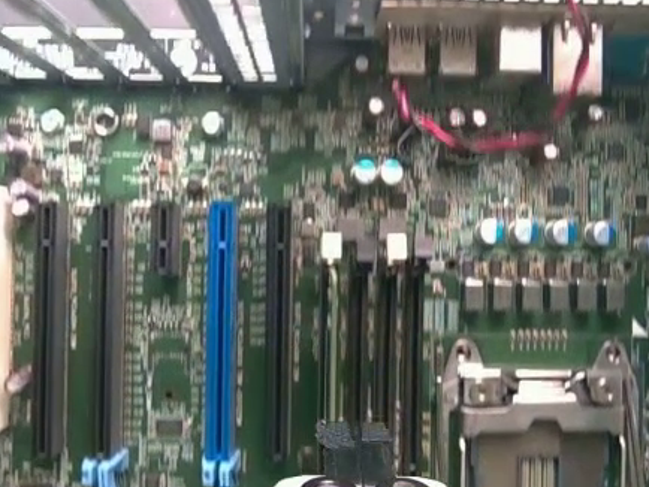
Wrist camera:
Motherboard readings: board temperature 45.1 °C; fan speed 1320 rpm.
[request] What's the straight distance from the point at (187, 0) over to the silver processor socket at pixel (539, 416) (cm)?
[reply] 17.8 centimeters
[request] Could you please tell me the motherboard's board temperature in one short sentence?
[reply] The board temperature is 45.1 °C.
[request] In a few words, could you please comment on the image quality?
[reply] Slightly blurry, with low detail.
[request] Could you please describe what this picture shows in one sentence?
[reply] The picture shows a green computer motherboard from above, with black and blue expansion slots, memory slots, a silver metal processor socket and a pink-red wire near the top.
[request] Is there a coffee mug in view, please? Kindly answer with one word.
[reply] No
